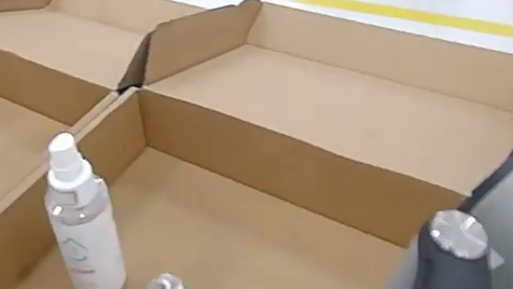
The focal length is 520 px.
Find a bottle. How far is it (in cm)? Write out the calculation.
Pixel: (75, 200)
Endpoints: (50, 224), (111, 211)
Apparent size = sqrt((111 - 50)^2 + (224 - 211)^2) = 62 px
True size: about 3.7 cm
Depth = focal length * true size / apparent size = 520 * 3.7 / 62 = 31.0 cm
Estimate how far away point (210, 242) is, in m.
0.395
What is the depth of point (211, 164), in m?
0.449
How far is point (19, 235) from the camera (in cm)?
37.2
